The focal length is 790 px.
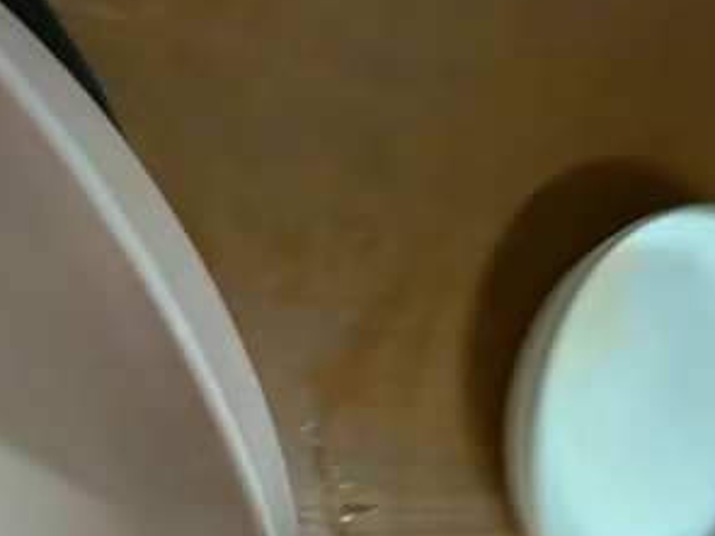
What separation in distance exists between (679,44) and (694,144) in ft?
0.162

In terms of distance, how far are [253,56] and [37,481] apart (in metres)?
0.210

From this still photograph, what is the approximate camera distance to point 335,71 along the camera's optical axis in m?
0.306

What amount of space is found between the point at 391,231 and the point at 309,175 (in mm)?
41

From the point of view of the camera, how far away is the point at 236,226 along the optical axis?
28.1cm

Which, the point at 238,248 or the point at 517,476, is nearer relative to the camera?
the point at 238,248

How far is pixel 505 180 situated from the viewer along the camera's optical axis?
34.6cm

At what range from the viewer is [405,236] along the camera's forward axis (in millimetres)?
318

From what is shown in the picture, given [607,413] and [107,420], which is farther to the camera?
[607,413]

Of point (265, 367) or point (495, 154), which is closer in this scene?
point (265, 367)

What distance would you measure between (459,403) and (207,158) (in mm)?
143

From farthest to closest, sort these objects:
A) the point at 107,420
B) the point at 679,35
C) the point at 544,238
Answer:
1. the point at 679,35
2. the point at 544,238
3. the point at 107,420

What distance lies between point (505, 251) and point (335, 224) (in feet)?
0.274

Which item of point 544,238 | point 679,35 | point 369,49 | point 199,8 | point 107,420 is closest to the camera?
point 107,420

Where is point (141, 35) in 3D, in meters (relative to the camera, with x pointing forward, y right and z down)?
(0.267, -0.074, -0.079)

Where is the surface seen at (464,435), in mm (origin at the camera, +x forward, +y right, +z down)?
(329, 44, 70)

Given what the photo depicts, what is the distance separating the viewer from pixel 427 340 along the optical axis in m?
0.321

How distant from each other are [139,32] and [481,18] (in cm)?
14.9

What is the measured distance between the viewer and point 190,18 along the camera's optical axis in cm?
27.6

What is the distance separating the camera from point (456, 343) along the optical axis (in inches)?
12.95

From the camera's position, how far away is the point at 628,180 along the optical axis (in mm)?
385

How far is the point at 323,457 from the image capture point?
293 mm

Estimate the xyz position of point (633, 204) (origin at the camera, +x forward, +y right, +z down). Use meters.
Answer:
(0.387, 0.130, -0.029)
